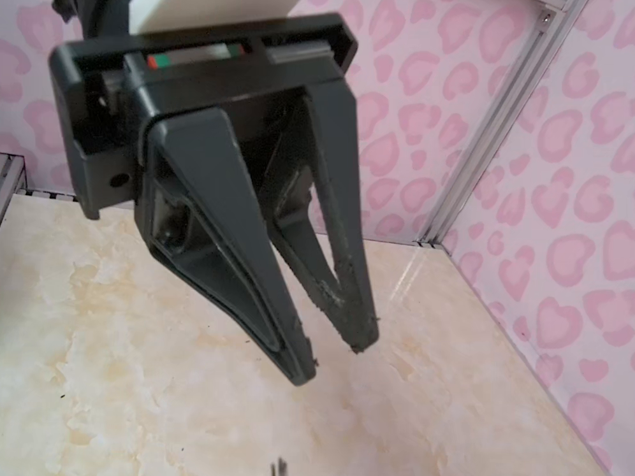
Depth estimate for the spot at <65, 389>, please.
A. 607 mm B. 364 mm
B
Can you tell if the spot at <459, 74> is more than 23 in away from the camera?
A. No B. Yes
B
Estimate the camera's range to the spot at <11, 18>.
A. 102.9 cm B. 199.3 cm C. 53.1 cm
C
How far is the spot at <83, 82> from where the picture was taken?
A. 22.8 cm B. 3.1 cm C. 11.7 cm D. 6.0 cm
C
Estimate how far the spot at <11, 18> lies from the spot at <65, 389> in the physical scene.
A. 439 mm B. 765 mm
A
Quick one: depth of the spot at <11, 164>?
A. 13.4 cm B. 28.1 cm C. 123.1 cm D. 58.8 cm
D
